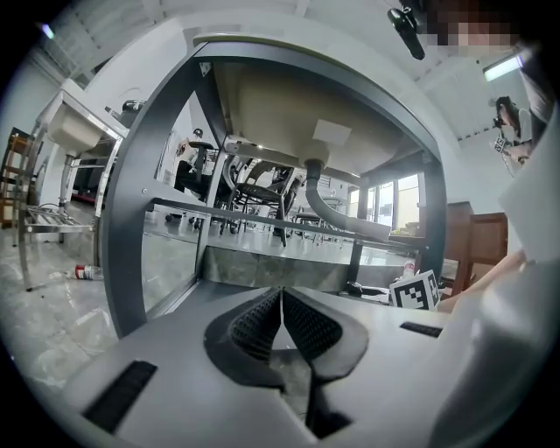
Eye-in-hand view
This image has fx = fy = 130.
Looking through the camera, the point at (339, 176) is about 534 mm away.
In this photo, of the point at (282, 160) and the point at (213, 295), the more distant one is the point at (282, 160).
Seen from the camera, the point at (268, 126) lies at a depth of 284 mm.
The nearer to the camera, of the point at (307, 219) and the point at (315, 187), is the point at (315, 187).
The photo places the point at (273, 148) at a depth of 370 mm.
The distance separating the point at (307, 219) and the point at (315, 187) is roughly 1901 mm.
